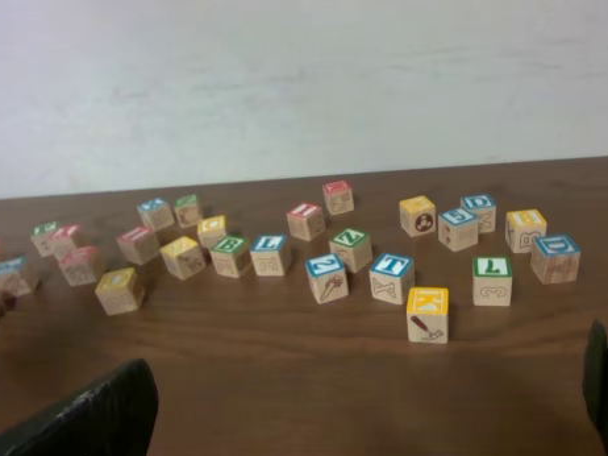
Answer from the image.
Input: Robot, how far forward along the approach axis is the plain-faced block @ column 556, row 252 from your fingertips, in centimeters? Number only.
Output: 24.6
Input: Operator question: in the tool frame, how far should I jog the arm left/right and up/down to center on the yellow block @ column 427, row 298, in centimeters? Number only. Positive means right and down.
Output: +4.9, +10.7
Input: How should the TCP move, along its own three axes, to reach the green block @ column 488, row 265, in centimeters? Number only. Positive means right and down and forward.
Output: +10.4, +9.7, +23.7
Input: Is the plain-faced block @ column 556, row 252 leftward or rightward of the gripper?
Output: right
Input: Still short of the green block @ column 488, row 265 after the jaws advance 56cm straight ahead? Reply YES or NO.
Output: NO
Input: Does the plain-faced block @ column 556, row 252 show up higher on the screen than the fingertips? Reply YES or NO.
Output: YES
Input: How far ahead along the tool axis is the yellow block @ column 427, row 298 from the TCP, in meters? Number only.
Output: 0.203
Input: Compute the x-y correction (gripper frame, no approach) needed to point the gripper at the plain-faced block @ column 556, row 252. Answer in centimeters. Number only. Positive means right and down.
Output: +16.1, +8.9
